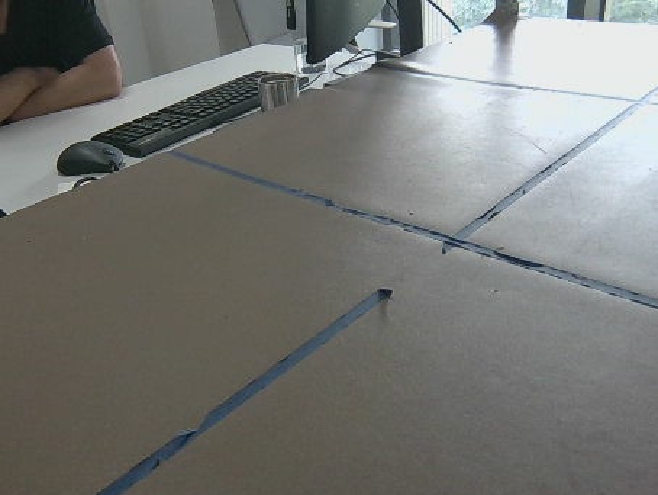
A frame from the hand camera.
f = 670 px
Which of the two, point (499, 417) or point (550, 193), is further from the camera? point (550, 193)
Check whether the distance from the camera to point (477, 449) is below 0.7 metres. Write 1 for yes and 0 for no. 1
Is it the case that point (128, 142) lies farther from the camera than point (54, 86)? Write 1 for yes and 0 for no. 0
